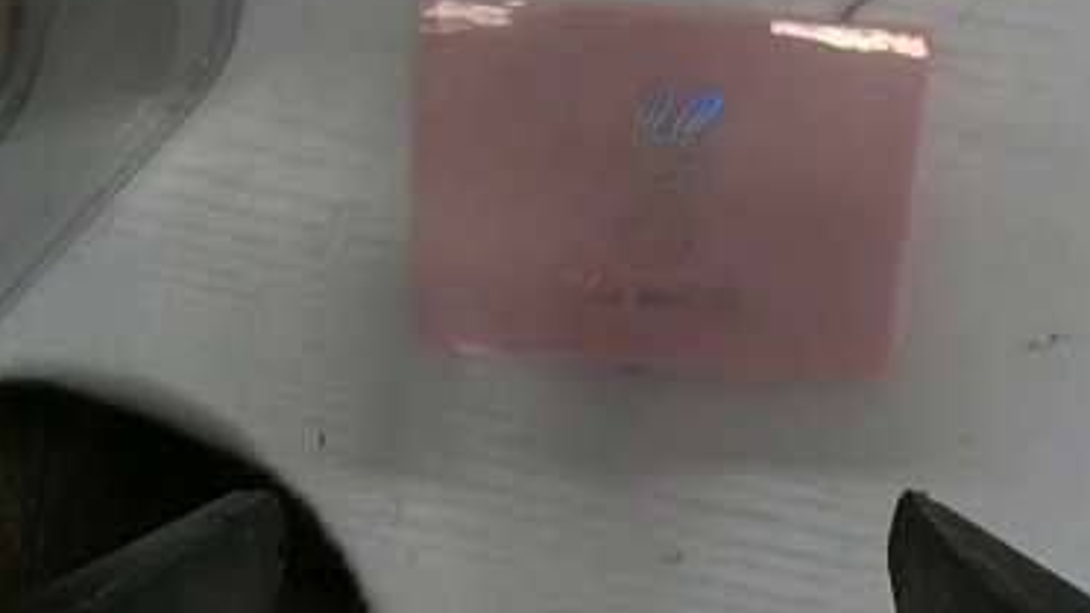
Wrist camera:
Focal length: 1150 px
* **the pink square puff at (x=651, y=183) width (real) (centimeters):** 5.2
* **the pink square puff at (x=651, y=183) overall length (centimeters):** 7.4
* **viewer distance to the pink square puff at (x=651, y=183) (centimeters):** 16.9
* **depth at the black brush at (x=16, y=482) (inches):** 7.3
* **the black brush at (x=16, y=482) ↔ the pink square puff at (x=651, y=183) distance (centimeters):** 11.4
